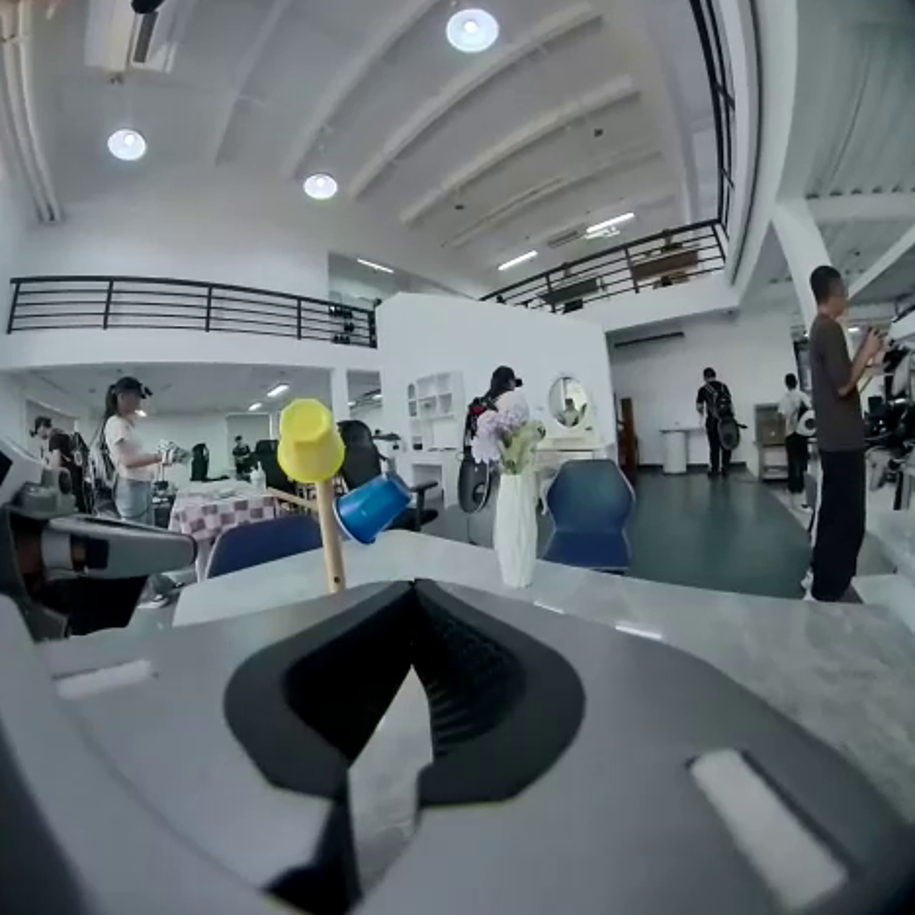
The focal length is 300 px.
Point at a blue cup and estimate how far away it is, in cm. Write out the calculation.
Position in the image: (374, 509)
Opposite edges: (343, 529), (403, 482)
Span in pixels = √((403 − 343)² + (529 − 482)²) = 76 px
Physical span ≈ 8.9 cm
Depth = focal length × physical span ÷ span in pixels = 300 × 8.9 ÷ 76 = 35.1 cm
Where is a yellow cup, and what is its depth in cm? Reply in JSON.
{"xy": [311, 442], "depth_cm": 26.0}
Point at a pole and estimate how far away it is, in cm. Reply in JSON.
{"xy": [331, 544], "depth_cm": 34.8}
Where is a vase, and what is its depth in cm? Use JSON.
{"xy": [517, 524], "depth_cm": 49.0}
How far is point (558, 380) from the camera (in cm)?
323.1
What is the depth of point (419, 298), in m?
4.711
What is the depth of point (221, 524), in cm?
145.2
